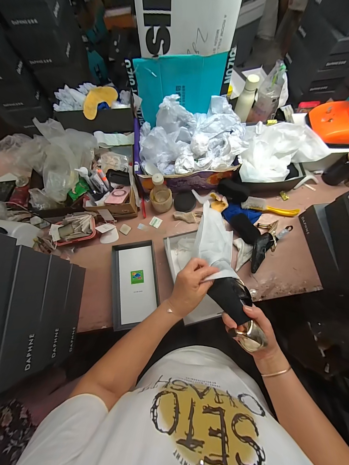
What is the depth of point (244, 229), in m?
0.667
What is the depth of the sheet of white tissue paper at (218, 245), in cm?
49.1
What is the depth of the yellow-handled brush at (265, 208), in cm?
71.1
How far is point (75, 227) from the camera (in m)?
0.648
